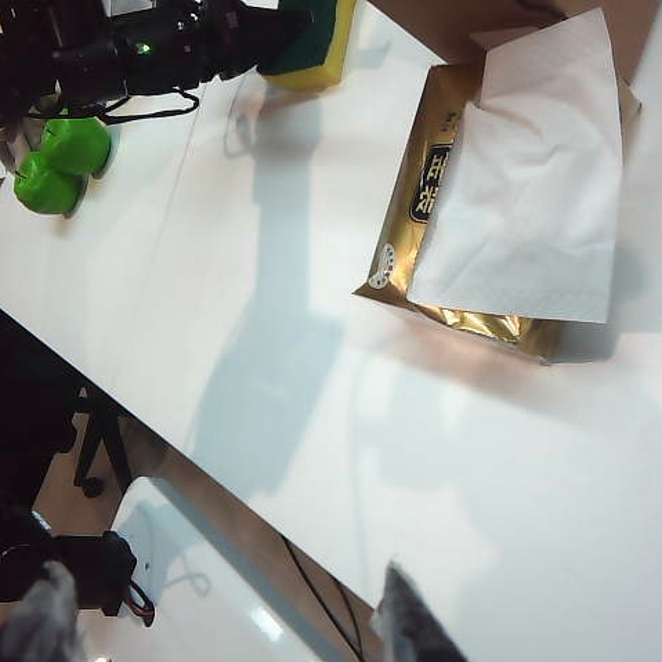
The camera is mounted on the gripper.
Is the tissue pack at [503, 206] on the gripper's line, within 5cm? Answer: no
After going 9cm forward, am I still short of the tissue pack at [503, 206]? Answer: yes
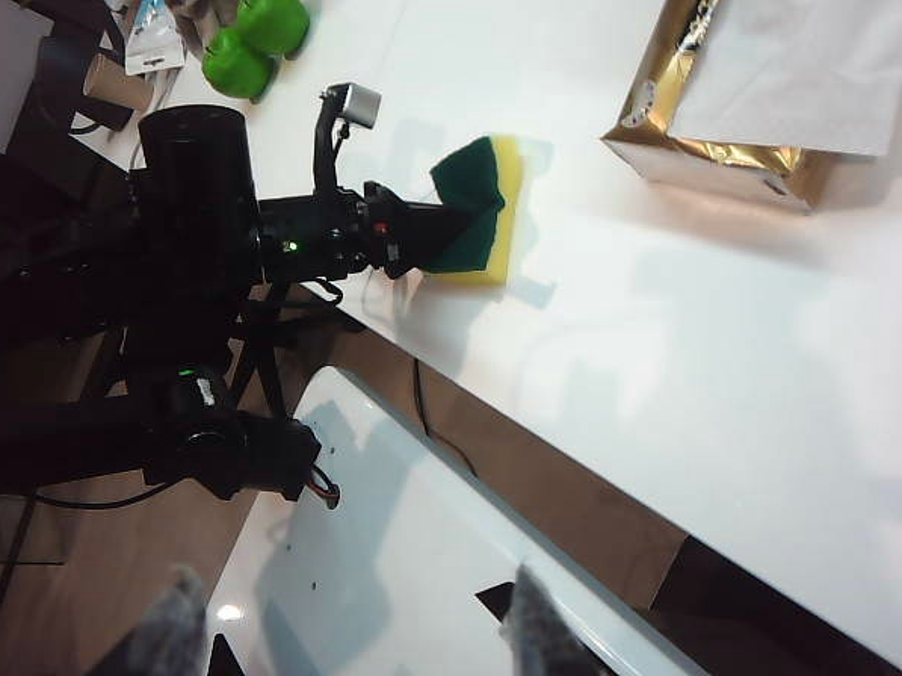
After going 20cm forward, am I still short of the sponge at [479, 207]? Answer: yes
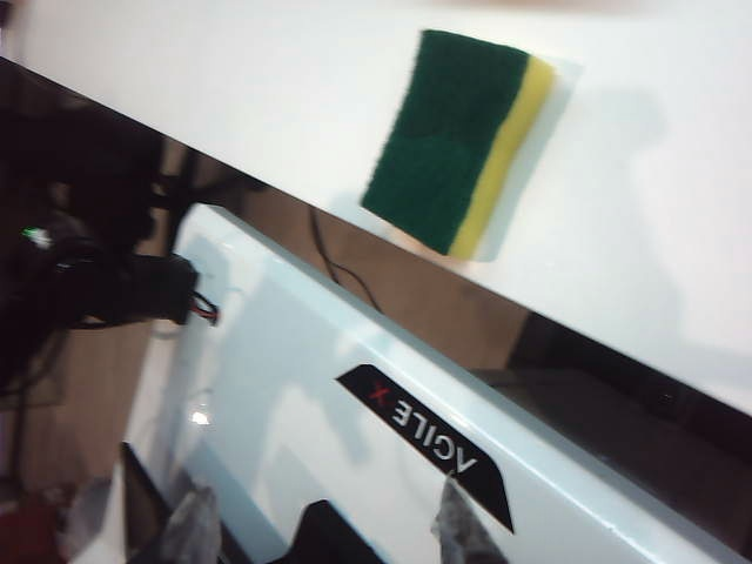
After going 40cm forward, am I still short of the sponge? Answer: no
